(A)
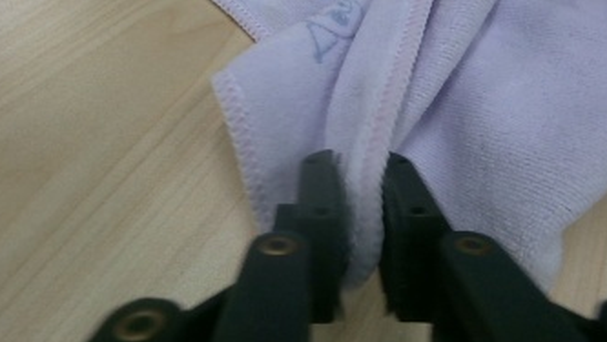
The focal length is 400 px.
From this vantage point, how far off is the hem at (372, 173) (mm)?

About 96 mm.

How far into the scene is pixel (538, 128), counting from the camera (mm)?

About 129 mm.

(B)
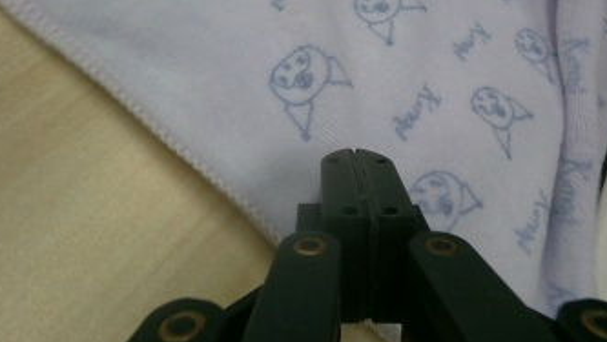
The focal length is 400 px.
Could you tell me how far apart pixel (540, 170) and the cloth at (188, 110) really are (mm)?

About 147 mm.

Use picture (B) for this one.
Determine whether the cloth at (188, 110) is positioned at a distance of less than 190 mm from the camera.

Yes.

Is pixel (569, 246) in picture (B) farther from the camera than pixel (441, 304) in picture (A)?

Yes.

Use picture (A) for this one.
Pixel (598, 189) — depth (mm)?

About 113 mm.

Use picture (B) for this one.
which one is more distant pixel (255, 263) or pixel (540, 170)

Pixel (540, 170).

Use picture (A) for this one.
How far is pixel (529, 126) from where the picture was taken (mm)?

About 129 mm.

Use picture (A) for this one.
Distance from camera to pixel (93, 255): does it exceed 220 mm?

No.

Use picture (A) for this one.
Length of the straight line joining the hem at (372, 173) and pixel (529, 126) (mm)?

About 69 mm.

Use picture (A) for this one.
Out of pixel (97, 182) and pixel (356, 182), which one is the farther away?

Pixel (97, 182).

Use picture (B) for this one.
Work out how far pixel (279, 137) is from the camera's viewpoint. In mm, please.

About 119 mm.

